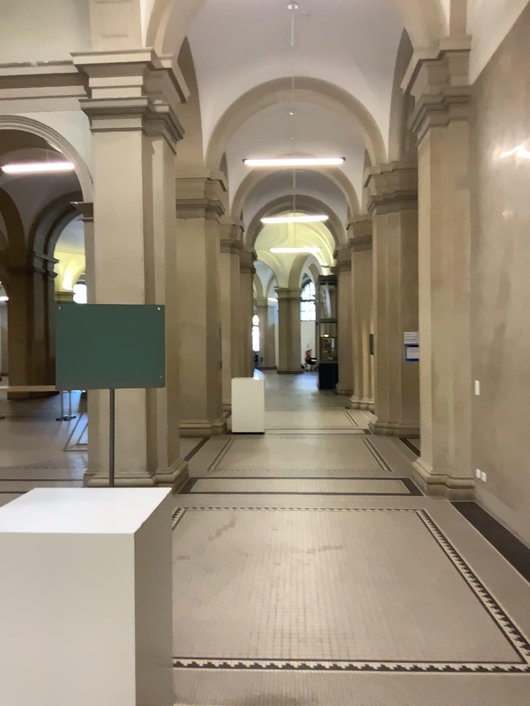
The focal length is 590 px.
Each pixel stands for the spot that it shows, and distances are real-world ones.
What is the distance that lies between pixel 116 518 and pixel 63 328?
3.44 feet

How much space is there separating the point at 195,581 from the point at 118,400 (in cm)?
173

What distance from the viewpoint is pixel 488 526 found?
4.92 metres

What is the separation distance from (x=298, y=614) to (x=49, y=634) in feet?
6.08

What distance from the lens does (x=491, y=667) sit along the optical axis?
9.37ft

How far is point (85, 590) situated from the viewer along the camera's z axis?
6.43 ft

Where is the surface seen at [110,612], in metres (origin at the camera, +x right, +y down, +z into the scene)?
(-0.51, 0.89, 1.96)

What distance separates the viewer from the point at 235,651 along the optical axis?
306cm

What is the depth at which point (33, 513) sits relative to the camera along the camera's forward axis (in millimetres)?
2119

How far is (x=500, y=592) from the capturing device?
12.2 feet

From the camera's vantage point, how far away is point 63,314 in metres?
2.75

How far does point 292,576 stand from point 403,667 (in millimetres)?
1248

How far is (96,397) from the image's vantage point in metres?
2.77

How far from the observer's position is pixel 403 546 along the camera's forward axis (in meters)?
4.55

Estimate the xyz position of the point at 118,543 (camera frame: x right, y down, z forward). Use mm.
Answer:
(-487, 665, 1974)

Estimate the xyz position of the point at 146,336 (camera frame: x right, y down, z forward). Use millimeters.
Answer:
(-568, -43, 2842)
